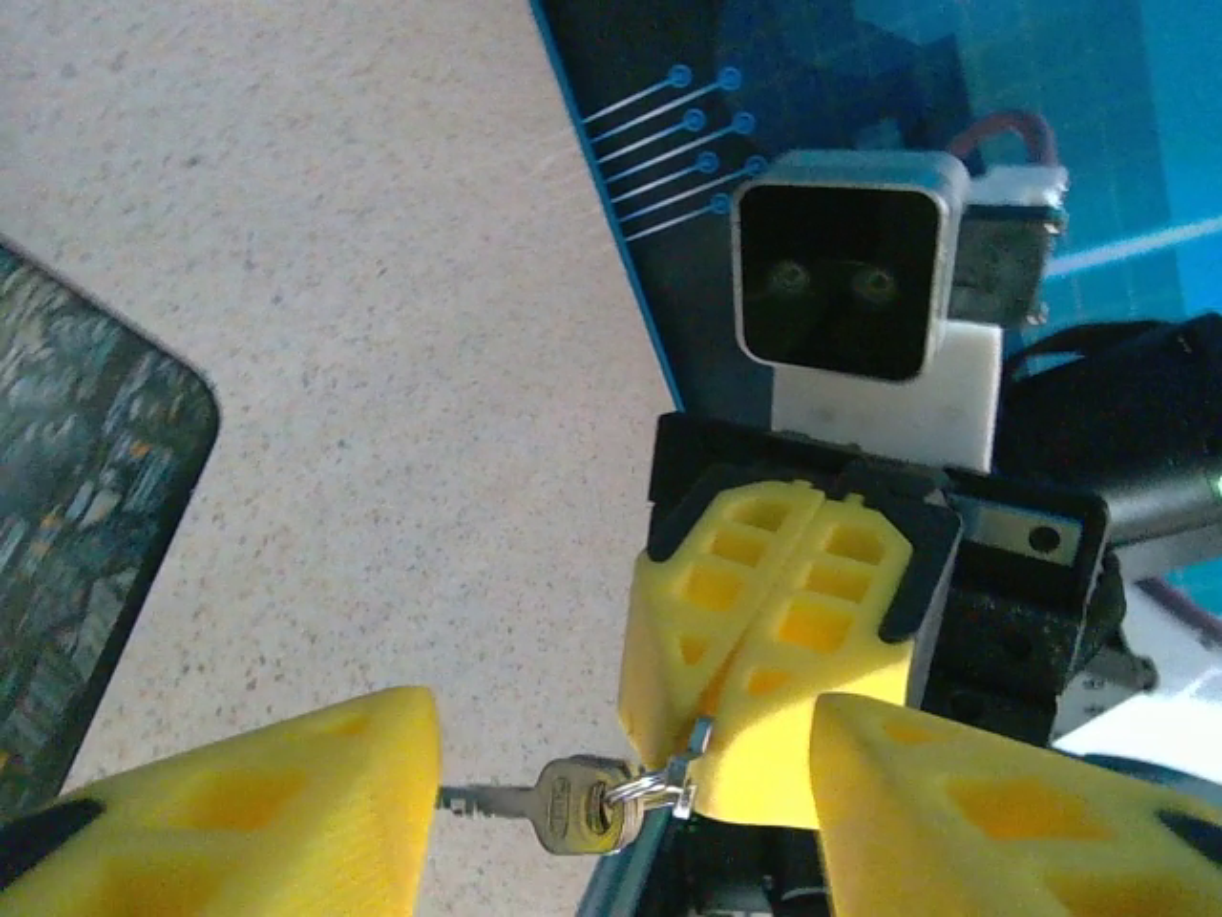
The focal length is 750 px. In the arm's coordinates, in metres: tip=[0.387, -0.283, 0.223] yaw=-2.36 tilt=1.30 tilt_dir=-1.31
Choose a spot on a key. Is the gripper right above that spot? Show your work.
Key: pixel (579, 805)
Spot straight below the gripper: (84, 775)
Gap right in the image ≈ 0.019 m
Gap up in the image ≈ -0.006 m
Image right, in the arm's axes = (cos(yaw), sin(yaw)) = (cos(-2.36), sin(-2.36)) = (-0.710, -0.704)
Image up, in the arm's axes = (-sin(yaw), cos(yaw)) = (0.704, -0.710)
Move = gap right · image right + gap up · image up = 0.019 · (-0.710, -0.704) + (-0.006) · (0.704, -0.710) = (-0.018, -0.009) m
Goal = tip + move = (0.387, -0.283) + (-0.018, -0.009) = (0.369, -0.292) m
Distance to move = √((-0.018)² + (-0.009)²) = 0.02012 m
Lined up (within 0.02 m)? 0.02012 ≥ 0.02, so no
